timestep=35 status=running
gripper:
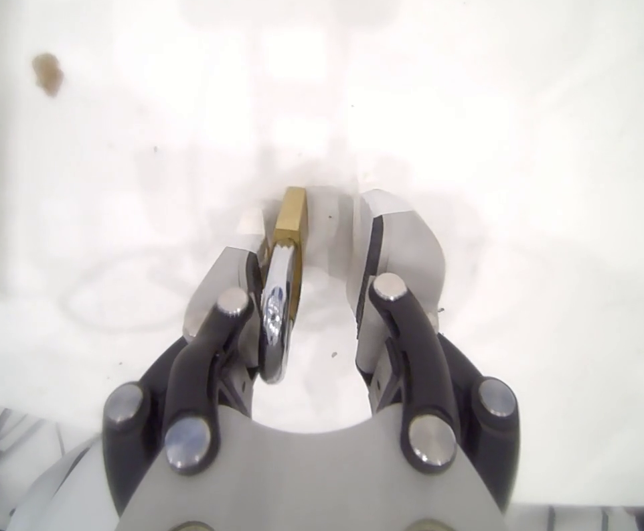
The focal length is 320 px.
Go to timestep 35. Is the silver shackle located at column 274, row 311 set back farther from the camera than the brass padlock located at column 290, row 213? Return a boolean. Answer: false
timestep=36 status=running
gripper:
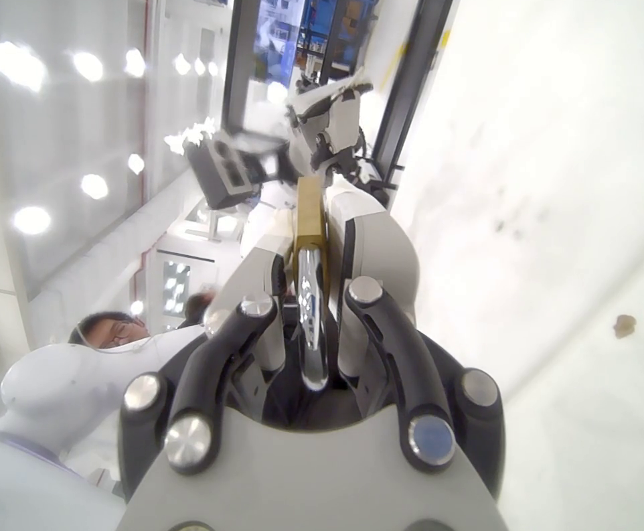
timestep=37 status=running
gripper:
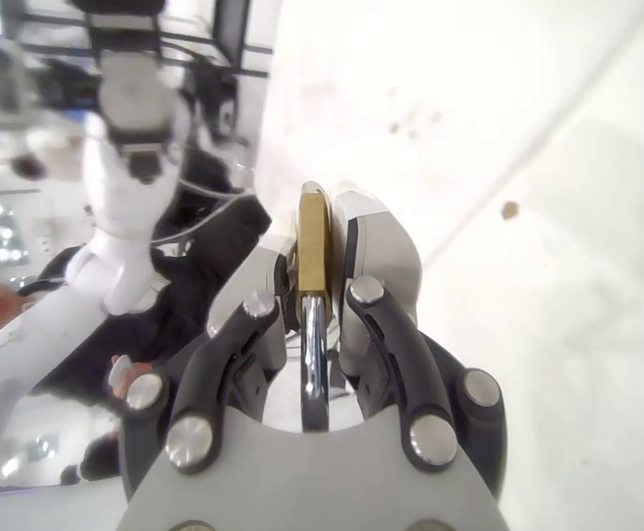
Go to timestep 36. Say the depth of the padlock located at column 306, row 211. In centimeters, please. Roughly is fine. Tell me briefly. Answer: It's about 11 cm away.
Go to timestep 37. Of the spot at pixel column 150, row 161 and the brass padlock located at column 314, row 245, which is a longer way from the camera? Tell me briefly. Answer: The spot at pixel column 150, row 161 is farther.
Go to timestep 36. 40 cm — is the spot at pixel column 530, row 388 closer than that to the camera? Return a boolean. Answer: true
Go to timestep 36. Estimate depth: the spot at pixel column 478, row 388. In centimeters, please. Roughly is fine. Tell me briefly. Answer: It's 8 cm away.
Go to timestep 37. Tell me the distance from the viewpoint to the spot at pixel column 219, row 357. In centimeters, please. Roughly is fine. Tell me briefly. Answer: 7 cm from the camera.
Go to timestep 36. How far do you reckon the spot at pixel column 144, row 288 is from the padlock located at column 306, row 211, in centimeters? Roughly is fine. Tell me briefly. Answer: Best guess: 616 cm.
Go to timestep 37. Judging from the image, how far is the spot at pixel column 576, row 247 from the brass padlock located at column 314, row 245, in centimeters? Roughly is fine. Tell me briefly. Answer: About 19 cm.
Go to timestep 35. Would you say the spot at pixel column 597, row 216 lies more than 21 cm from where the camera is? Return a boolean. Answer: false
